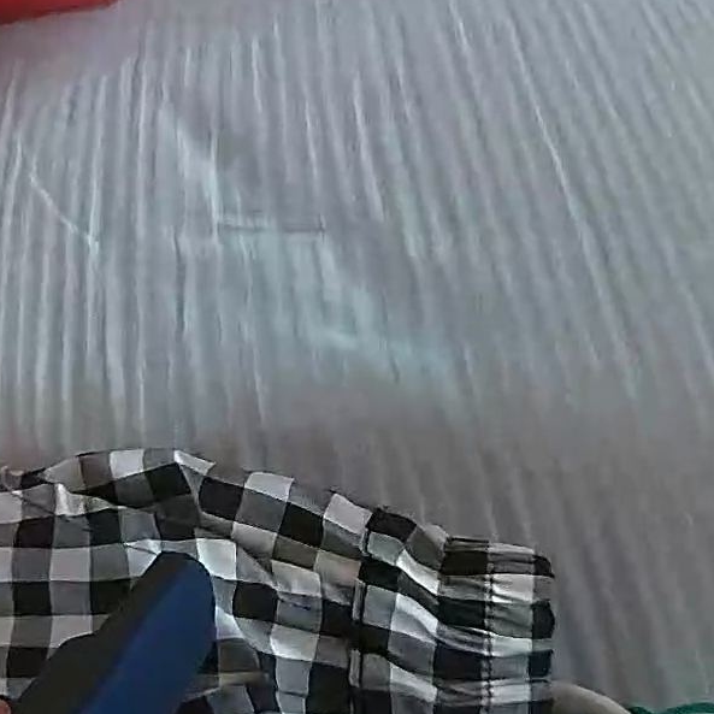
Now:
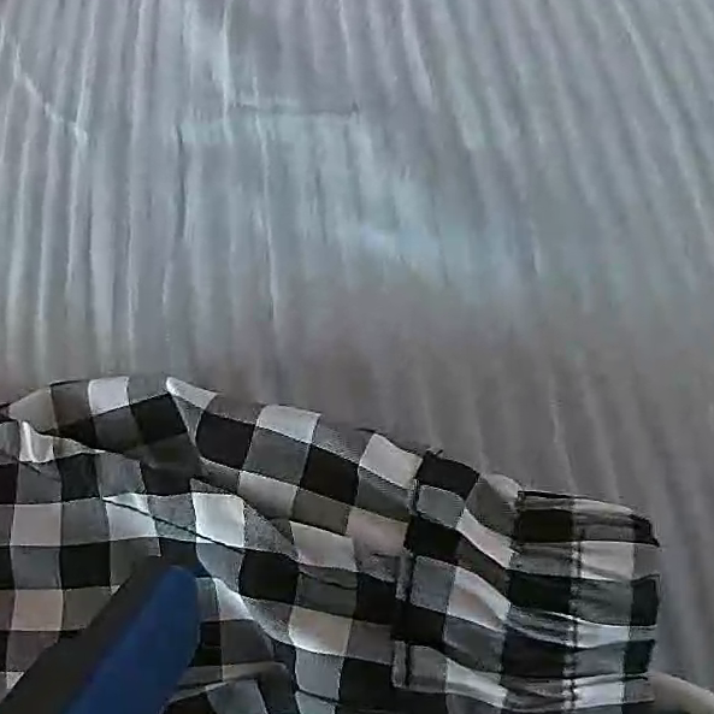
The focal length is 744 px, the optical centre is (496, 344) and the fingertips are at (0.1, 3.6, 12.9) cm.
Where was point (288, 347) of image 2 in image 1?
[269, 427]
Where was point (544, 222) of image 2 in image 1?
[474, 322]
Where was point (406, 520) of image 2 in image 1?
[359, 559]
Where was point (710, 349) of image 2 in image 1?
[611, 423]
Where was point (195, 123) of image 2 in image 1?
[190, 237]
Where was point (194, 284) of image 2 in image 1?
[193, 374]
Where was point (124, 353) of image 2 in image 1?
[137, 430]
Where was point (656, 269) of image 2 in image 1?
[567, 357]
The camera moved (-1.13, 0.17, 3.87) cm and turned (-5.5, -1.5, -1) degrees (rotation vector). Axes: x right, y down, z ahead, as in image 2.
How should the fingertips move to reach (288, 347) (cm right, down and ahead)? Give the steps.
Match in image 1: (269, 427)
Lens distortion: small
Corrected for the turn = (269, 427) rotated by (5.5, 1.5, 1) degrees = (291, 351)
Shift in y = 351 - 347 = 4 px, too small to triangulate
Depth: about 15.1 cm
Right of the camera = (x - centre x) * depth / focal length = (288 - 496) * 15.1 / 744 = -4.2 cm
Down from the camera = (y - centre y) * depth / focal length = (347 - 344) * 15.1 / 744 = 0.1 cm
From the fingertips = (right, down, depth) - fingertips = (-4.2, 0.1, 15.1) - (0.1, 3.6, 12.9) = (-4.3, -3.5, 2.2) cm
Is that point where the fingertips would close? no
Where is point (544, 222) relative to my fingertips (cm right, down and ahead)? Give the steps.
Match in image 1: (474, 322)
Lens distortion: small
Corrected for the turn = (474, 322) rotated by (5.5, 1.5, 1) degrees = (494, 250)
Shift in x = 494 - 544 = -50 px
Pixels from centre = 494 - 496 = -2 px
Depth = (focal length * move right - pixels from centre * move ahead) / shift = (744 * (-1.13) - (-2) * 3.87) / (-50) = (-840.72 - (-7.74)) / (-50) = -832.98 / (-50) = 16.7 cm
Right of the camera = (x - centre x) * depth / focal length = (544 - 496) * 16.7 / 744 = 1.1 cm
Down from the camera = (y - centre y) * depth / focal length = (222 - 344) * 16.7 / 744 = -2.7 cm
From the fingertips = (right, down, depth) - fingertips = (1.1, -2.7, 16.7) - (0.1, 3.6, 12.9) = (1.0, -6.3, 3.8) cm
Is that point where the fingertips would close? no
